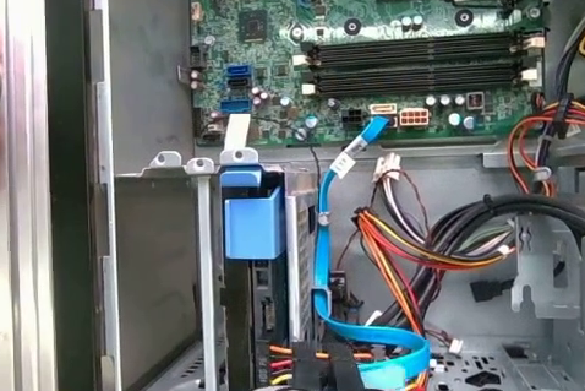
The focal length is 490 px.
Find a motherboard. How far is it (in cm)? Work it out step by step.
Position in the image: (354, 0)
Edges: (191, 12), (544, 12)
Size in pixels = 544 - 191 = 353 px
Physical size ~ 24.2 cm
Depth = focal length * physical size / size in pixels = 490 * 24.2 / 353 = 33.6 cm
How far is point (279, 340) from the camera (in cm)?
21.6
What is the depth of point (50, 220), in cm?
21.0
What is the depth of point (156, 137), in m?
0.311
